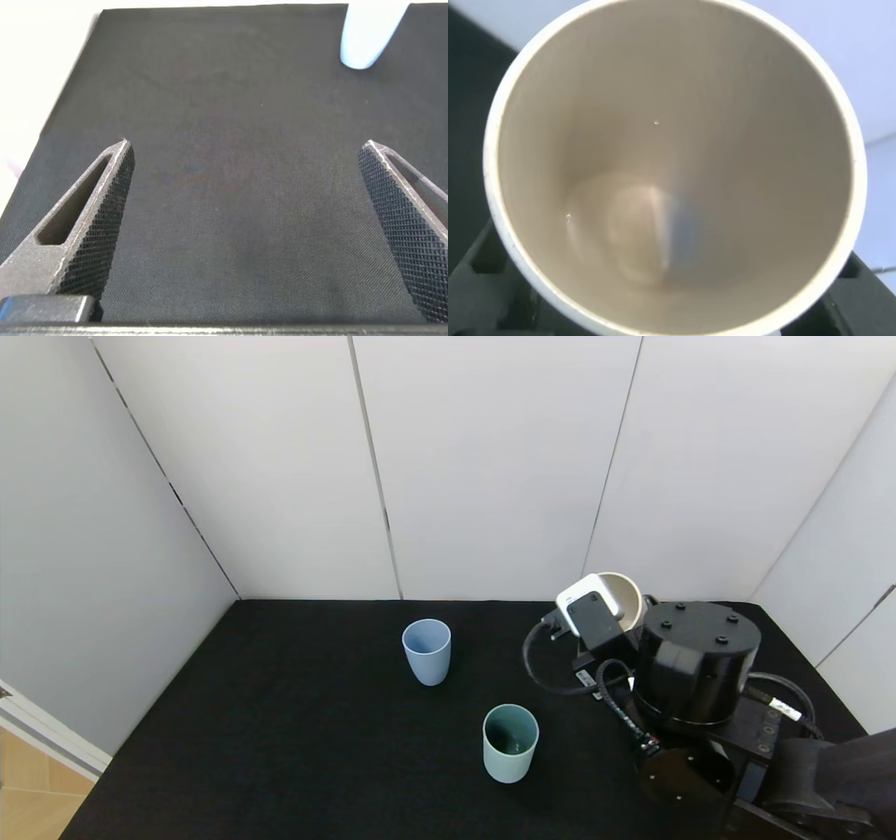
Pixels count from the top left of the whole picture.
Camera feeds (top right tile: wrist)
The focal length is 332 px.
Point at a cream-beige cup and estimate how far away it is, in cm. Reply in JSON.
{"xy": [676, 132], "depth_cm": 12.2}
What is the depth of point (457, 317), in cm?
6.7
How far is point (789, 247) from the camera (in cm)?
8.0
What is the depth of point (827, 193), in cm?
7.5
